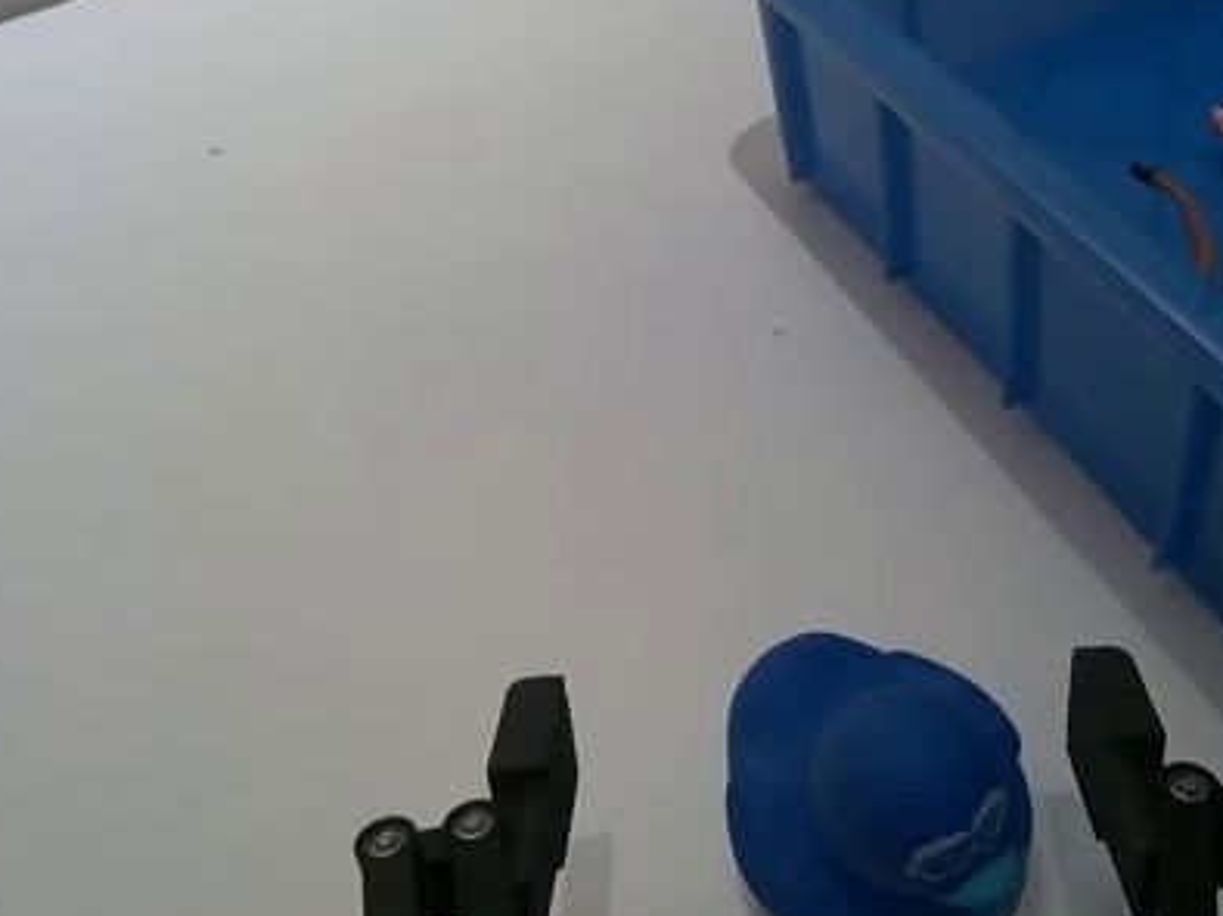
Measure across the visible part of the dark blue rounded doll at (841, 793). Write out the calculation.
Physical span ≈ 4.3 cm
Opposite edges: (727, 793), (1028, 793)
Apparent span = 1028 - 727 = 301 px
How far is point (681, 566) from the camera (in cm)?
23.2
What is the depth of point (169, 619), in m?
0.233
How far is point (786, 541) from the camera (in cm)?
23.4
